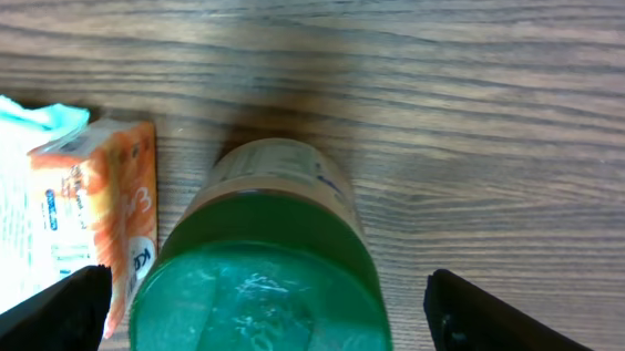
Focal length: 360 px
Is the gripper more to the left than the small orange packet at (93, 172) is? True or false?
False
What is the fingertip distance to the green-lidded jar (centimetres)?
1.9
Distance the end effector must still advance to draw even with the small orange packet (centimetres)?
3.0
